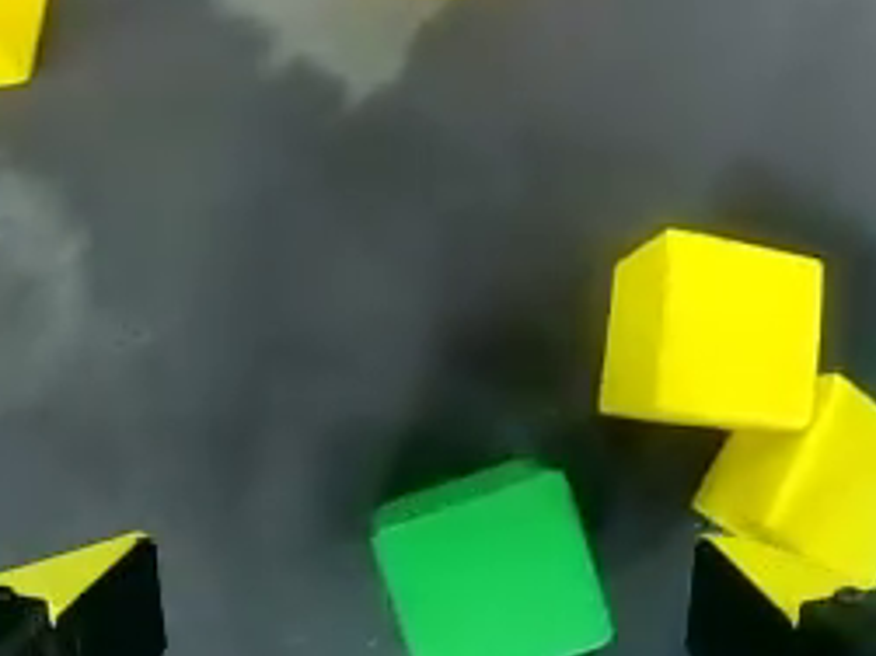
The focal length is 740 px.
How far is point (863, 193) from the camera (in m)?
0.148
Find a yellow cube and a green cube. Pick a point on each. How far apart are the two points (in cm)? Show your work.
Yellow cube: at (713, 329), depth ≈ 10.8 cm
Green cube: at (490, 577), depth ≈ 9.9 cm
Offset across the image ≈ 4.9 cm
Depth offset = 10.8 − 9.9 = 0.9 cm
Distance = √(offset across the image² + depth offset²) = √(4.9² + 0.9²) = 5.0 cm
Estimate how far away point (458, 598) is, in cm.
9.8
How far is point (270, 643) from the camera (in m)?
0.123
